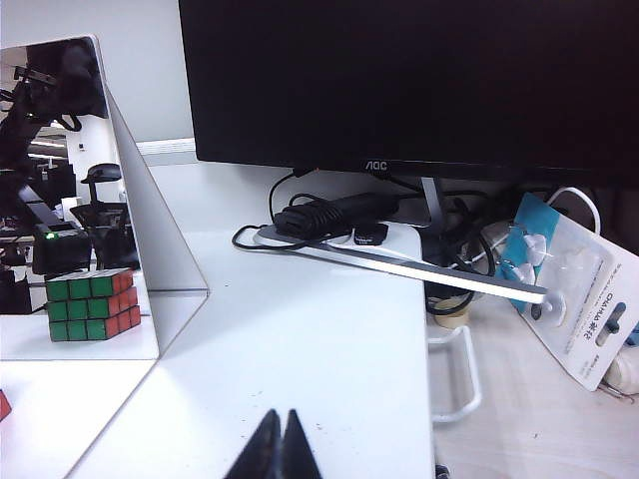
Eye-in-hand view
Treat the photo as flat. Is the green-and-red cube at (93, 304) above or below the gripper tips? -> Above.
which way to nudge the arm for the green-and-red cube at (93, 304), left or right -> Left.
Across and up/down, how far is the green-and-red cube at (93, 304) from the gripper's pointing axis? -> 0.170 m to the left and 0.140 m down.
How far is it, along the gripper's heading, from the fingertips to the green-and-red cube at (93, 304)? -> ~0.200 m.
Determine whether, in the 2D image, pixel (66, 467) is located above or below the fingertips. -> Below.
